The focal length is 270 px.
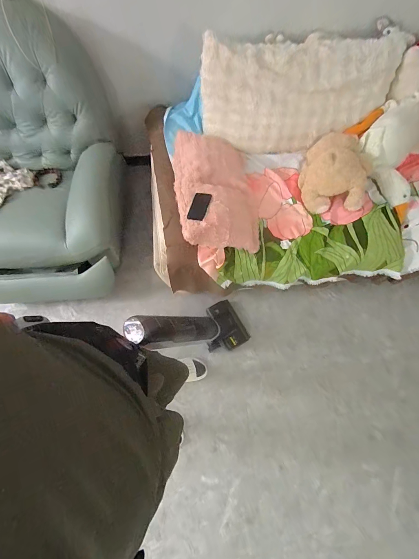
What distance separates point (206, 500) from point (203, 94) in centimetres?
206.3

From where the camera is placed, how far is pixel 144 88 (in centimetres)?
160.7

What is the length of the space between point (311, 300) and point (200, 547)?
141.8 centimetres

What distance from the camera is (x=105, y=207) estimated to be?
1.665 metres

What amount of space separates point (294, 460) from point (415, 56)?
2154 mm

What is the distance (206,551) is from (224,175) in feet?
6.114

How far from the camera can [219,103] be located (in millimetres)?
1498

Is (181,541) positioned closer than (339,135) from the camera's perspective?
Yes

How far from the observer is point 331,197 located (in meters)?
1.469

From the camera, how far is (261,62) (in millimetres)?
1389

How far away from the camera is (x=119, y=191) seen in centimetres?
167.2

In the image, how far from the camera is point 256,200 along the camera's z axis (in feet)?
4.970

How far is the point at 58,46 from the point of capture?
3.938 feet

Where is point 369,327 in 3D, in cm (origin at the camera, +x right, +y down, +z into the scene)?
(100.7, 31.2, 167.9)

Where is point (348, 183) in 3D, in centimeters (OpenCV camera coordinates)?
(70.7, -48.1, 141.1)

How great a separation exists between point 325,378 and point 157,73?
6.478ft

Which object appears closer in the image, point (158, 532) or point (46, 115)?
point (158, 532)

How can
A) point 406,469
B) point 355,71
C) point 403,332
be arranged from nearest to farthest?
point 406,469
point 355,71
point 403,332

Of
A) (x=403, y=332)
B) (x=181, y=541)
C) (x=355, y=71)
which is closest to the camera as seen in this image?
(x=181, y=541)

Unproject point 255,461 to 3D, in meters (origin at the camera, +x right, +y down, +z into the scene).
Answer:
(0.242, 0.970, 1.345)

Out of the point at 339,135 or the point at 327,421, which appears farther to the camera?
the point at 339,135

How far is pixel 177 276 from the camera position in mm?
1430

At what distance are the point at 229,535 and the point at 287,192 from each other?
5.941 feet
